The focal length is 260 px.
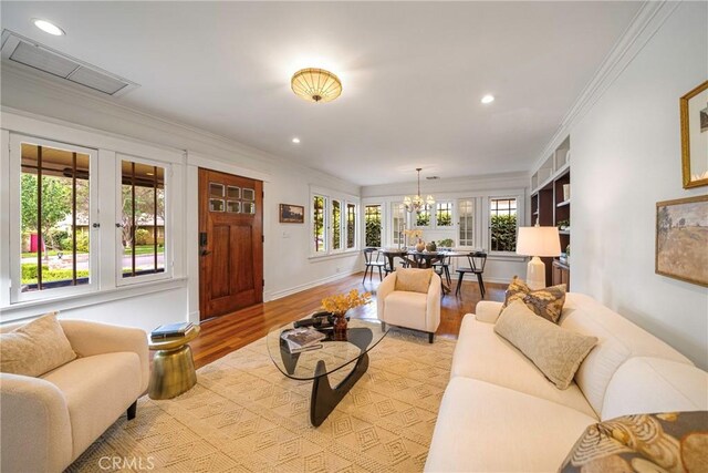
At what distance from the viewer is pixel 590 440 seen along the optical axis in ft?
2.47

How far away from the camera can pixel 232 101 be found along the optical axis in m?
2.70

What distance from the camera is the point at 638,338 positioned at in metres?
1.25

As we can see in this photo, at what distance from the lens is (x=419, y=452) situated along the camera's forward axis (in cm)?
146

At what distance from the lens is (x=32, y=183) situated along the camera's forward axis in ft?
7.38

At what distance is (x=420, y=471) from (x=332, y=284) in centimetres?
485

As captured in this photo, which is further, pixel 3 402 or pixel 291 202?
pixel 291 202

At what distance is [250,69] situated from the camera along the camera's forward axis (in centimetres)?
215

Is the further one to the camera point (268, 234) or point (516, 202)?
point (516, 202)

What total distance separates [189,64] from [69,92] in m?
1.37

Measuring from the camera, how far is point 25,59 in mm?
2023

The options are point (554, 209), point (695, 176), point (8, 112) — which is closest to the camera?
point (695, 176)

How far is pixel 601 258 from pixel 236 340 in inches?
146

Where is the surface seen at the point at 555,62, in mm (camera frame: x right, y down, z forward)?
(1626, -1398, 2064)

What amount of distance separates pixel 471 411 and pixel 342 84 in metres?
2.58

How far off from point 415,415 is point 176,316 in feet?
10.2

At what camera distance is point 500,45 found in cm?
187

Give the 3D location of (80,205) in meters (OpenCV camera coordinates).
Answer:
(-2.69, -0.30, 2.52)

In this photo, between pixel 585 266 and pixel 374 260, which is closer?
pixel 585 266

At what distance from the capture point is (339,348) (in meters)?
1.93

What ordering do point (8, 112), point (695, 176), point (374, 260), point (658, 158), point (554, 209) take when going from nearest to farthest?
point (695, 176) < point (658, 158) < point (8, 112) < point (554, 209) < point (374, 260)

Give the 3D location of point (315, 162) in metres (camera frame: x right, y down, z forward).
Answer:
(-0.76, -1.48, 5.14)

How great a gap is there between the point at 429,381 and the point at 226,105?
3387 millimetres
